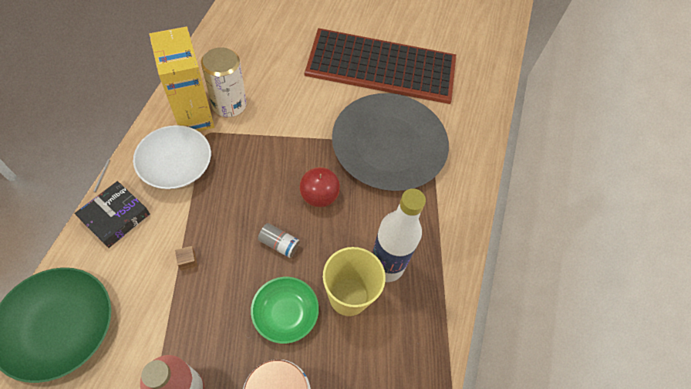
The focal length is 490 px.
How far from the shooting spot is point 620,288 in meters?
0.809

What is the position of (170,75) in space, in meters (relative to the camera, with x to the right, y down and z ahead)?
(-0.276, -0.188, 0.779)

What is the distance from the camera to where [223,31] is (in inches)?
41.22

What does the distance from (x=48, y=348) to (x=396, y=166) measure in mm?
623

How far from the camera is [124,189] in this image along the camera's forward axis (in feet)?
2.696

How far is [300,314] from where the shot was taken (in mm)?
764

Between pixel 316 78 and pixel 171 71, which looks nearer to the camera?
pixel 171 71

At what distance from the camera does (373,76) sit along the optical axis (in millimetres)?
995

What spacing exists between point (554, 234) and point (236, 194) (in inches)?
30.30

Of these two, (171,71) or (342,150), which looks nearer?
(171,71)

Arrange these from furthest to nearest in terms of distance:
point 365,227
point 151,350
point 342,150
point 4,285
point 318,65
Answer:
point 4,285 > point 318,65 > point 342,150 > point 365,227 > point 151,350

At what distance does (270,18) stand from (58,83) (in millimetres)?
1207

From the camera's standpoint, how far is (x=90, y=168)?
169.4 cm

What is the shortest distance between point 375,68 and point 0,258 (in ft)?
4.334

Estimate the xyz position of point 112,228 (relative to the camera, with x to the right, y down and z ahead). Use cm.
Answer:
(-37.1, 5.5, 78.7)

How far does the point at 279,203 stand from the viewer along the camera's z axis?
85.8cm

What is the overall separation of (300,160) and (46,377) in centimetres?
50.8

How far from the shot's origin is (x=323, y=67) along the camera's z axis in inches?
39.22

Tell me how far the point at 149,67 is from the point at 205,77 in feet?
4.019

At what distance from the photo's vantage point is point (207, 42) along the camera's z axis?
40.51 inches

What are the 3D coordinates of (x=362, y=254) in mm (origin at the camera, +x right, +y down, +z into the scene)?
(26, 89, 729)

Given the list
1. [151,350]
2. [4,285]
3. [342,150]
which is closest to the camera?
[151,350]
